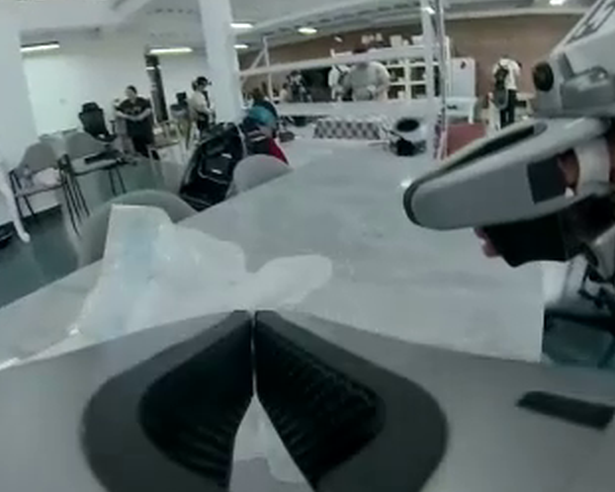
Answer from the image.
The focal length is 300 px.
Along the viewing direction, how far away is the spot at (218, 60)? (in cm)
260.2
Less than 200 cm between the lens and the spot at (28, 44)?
No.
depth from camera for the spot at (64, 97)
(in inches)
143.9
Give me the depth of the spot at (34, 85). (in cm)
317.3
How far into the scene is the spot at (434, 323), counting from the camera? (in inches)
15.0
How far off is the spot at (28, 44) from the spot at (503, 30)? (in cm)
855.8
